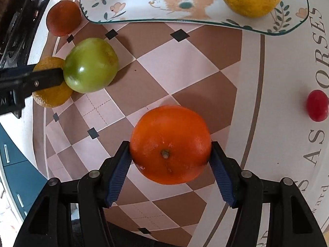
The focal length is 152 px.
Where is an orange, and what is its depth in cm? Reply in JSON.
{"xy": [171, 144], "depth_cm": 8.8}
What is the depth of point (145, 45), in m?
0.147
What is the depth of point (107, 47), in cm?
12.5
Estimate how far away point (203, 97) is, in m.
0.134
